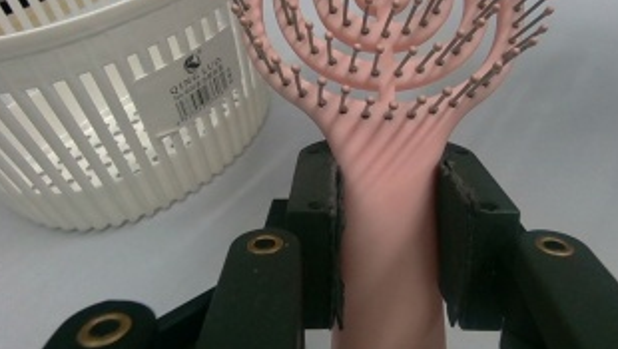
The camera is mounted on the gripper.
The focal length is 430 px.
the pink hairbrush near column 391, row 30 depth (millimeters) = 82
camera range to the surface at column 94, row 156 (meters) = 0.174
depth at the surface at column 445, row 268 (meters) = 0.084
